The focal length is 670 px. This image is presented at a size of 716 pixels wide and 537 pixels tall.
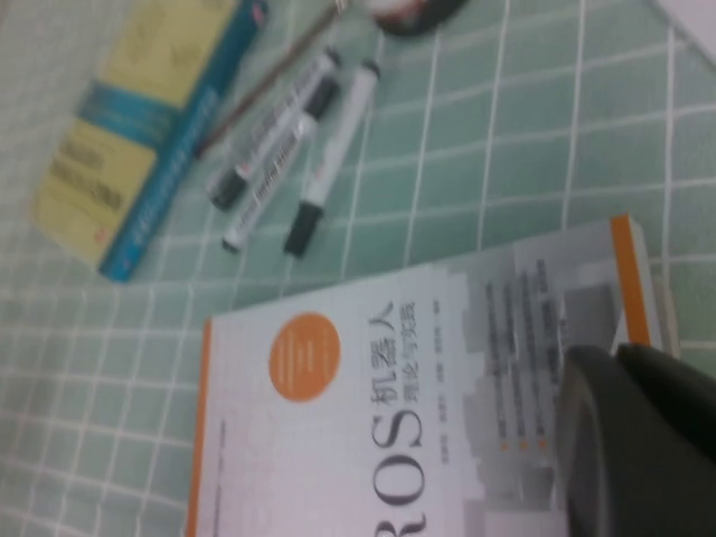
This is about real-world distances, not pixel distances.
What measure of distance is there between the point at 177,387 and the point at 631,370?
1.413 ft

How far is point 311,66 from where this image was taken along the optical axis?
501mm

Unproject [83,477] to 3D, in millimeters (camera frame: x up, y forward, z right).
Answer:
(-156, 527, -205)

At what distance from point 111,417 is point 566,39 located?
41.9cm

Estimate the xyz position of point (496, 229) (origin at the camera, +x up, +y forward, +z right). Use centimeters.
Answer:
(2.6, 37.4, 8.1)

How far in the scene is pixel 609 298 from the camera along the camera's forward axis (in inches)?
11.10

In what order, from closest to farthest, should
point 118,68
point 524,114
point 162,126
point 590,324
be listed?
point 590,324
point 524,114
point 162,126
point 118,68

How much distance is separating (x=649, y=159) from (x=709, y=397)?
0.271 meters

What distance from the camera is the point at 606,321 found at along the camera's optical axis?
0.280 m

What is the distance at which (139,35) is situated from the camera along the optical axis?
654 millimetres

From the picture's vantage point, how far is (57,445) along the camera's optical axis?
562 millimetres

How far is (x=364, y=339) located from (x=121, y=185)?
1.073 feet

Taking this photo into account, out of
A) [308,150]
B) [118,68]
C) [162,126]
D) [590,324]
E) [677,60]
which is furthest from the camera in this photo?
[118,68]

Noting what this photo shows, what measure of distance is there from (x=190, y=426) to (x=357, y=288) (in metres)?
0.187

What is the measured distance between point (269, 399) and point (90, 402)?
24.6 centimetres

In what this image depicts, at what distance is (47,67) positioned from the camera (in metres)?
0.822

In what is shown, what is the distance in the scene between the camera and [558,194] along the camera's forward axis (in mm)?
359

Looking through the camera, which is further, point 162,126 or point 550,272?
point 162,126

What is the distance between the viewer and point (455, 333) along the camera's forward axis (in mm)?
318

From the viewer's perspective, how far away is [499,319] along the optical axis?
308 millimetres

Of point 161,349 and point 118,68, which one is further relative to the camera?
point 118,68

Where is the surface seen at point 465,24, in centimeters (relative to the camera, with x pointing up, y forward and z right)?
(16.4, 44.1, 7.6)

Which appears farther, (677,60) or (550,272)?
(677,60)
